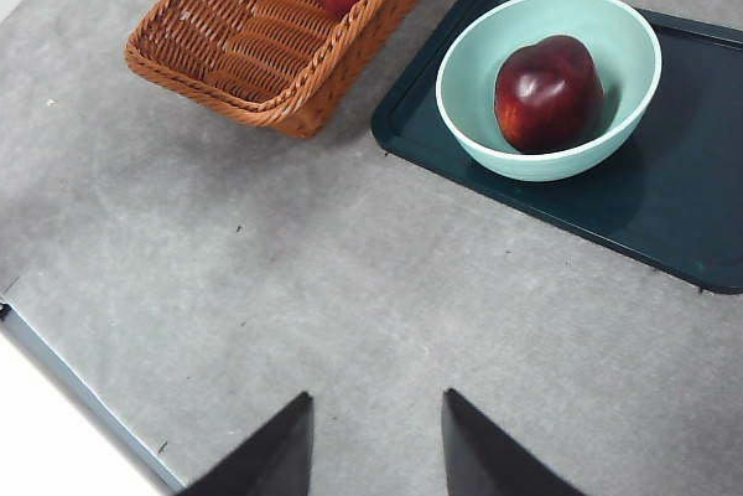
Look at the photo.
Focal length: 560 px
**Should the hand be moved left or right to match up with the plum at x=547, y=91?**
right

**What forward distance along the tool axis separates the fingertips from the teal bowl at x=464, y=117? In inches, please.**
9.9 in

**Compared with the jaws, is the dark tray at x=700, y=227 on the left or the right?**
right

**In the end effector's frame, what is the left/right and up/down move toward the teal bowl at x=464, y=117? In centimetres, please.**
5.5 cm to the right and 3.8 cm up

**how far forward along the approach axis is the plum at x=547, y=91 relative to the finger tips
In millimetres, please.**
221 mm

